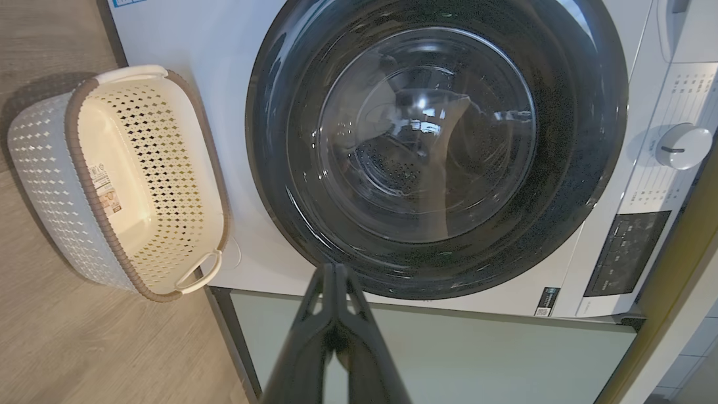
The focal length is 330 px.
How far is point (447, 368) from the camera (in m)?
0.636
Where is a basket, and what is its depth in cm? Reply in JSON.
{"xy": [113, 177], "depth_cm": 51.0}
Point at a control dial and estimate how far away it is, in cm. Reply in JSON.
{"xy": [680, 145], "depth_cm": 39.5}
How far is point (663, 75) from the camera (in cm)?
37.3
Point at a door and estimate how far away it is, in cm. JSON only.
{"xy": [435, 144], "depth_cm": 46.1}
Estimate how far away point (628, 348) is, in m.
0.543
